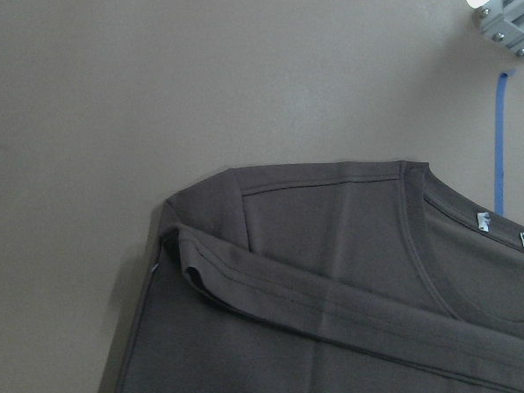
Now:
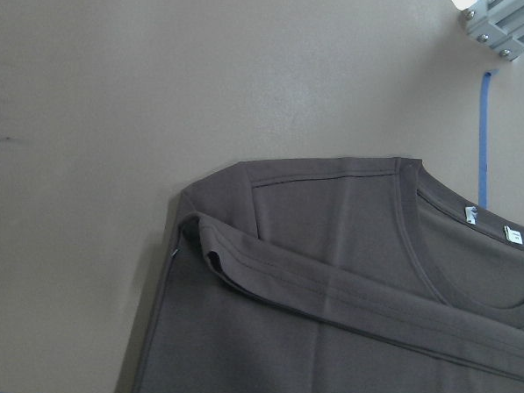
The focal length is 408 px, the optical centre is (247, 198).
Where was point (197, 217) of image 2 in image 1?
[177, 230]
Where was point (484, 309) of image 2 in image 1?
[499, 323]
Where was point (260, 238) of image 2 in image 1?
[251, 250]
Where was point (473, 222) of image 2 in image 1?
[486, 229]
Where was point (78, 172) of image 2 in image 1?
[54, 181]
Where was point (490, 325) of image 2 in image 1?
[505, 342]
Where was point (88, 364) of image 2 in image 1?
[61, 387]
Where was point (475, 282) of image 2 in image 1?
[489, 294]
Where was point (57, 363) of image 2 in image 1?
[27, 386]
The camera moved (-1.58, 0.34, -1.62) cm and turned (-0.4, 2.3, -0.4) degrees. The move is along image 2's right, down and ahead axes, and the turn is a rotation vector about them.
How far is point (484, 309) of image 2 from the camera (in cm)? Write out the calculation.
Same point in image 1: (499, 323)
Lens distortion: small
Corrected for the turn = (499, 323) rotated by (0.4, -2.3, 0.4) degrees = (476, 319)
Disparity in y = 319 − 309 = 10 px
Pixels from centre = 319 − 198 = 121 px
Depth = (focal length × move down − pixels from centre × move ahead) ÷ disparity = (408 × 0.34 − 121 × (-1.62)) ÷ 10 = (138.72 − (-196.02)) ÷ 10 = 334.74 ÷ 10 = 33.5 cm
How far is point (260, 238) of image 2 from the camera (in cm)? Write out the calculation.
Same point in image 1: (251, 250)
Lens distortion: small
Corrected for the turn = (251, 250) rotated by (0.4, -2.3, 0.4) degrees = (234, 247)
Disparity in x = 234 − 260 = -26 px
Pixels from centre = 234 − 247 = -13 px
Depth = (focal length × move right − pixels from centre × move ahead) ÷ disparity = (408 × (-1.58) − (-13) × (-1.62)) ÷ (-26) = (-644.64 − 21.06) ÷ (-26) = -665.7 ÷ (-26) = 25.6 cm
